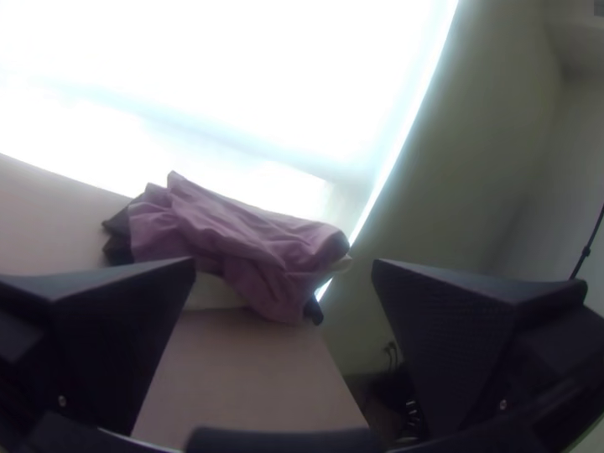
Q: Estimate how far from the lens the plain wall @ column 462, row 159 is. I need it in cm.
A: ~90.7 cm.
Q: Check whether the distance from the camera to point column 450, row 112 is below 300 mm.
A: No.
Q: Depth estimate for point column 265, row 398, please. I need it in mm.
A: ~260 mm.
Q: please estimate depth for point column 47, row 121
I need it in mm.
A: ~439 mm.
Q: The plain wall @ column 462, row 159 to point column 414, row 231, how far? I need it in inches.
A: ~12.4 in.
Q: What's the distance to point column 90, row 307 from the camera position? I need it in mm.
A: ~49 mm.
